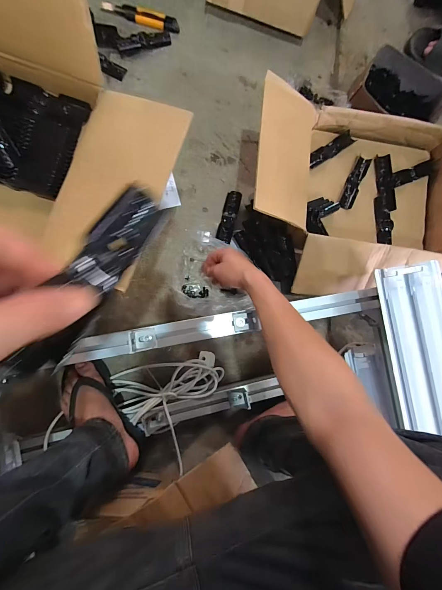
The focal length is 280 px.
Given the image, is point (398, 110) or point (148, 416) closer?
point (148, 416)

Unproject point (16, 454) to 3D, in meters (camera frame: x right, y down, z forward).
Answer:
(-0.371, 0.290, 0.507)

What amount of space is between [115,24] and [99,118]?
504 mm

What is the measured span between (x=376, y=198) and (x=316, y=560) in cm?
66.0

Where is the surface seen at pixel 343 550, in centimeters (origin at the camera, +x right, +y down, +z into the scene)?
(12.7, 26.5, 29.0)

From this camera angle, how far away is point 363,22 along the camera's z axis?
0.761 metres

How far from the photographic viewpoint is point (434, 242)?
636mm

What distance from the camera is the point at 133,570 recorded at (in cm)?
31.2

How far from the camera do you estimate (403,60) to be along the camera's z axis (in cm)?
68.6

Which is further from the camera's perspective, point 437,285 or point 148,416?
point 148,416

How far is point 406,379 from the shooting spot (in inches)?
19.02

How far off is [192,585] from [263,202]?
1.702ft

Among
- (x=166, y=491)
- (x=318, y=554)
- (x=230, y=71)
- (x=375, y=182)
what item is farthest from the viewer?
(x=230, y=71)

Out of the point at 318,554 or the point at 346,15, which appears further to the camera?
the point at 346,15

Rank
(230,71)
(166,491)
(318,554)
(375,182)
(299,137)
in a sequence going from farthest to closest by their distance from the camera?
(230,71), (375,182), (299,137), (166,491), (318,554)

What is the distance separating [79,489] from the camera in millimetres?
371

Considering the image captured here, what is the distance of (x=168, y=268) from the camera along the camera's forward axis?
652mm

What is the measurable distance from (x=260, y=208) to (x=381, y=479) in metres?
0.398

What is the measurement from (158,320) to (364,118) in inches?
25.29

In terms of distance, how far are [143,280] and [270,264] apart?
291 millimetres

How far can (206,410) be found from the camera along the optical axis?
59.6cm

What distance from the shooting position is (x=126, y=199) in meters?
0.174

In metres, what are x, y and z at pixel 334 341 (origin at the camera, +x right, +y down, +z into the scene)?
(0.276, 0.114, 0.680)
